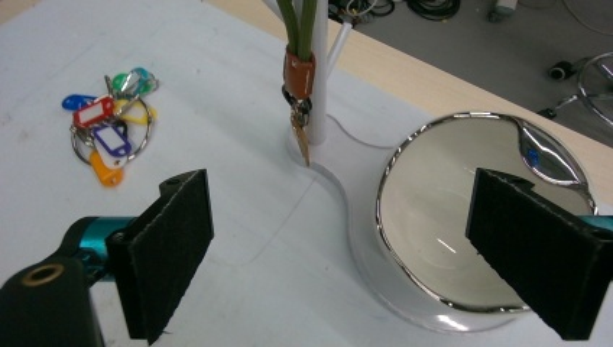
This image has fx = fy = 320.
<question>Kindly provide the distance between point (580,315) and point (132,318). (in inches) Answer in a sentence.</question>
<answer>Point (132,318) lies at a distance from point (580,315) of about 3.7 inches.</answer>
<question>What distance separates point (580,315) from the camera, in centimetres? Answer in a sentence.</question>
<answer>The distance between the lens and point (580,315) is 6.5 centimetres.</answer>
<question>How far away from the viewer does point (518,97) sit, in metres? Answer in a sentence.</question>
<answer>From the lens, point (518,97) is about 1.086 metres away.</answer>
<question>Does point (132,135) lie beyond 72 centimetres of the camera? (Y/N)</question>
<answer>N</answer>
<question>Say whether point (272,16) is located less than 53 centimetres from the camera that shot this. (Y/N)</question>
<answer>Y</answer>
